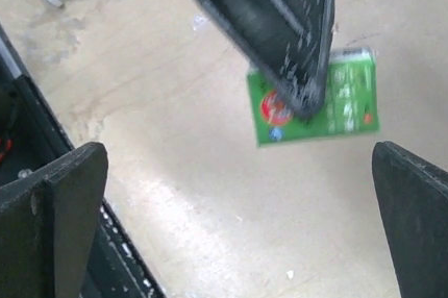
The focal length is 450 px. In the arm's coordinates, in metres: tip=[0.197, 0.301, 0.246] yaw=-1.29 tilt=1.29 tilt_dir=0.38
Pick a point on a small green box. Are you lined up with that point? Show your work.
Small green box: at (347, 117)
Spot straight below the gripper: (337, 226)
Gap right in the picture ≈ 0.032 m
Gap up in the picture ≈ 0.026 m
Picture right, in the arm's axes = (cos(yaw), sin(yaw)) = (cos(-1.29), sin(-1.29)) = (0.277, -0.961)
Picture up, in the arm's axes = (-sin(yaw), cos(yaw)) = (0.961, 0.277)
Move = gap right × picture right + gap up × picture up = 0.032 × (0.277, -0.961) + 0.026 × (0.961, 0.277) = (0.034, -0.024) m
Target = tip + move = (0.197, 0.301) + (0.034, -0.024) = (0.231, 0.277) m
Length of the move = √(0.034² + (-0.024)²) = 0.042 m
Lined up (within 0.02 m)? 0.042 ≥ 0.02, so no
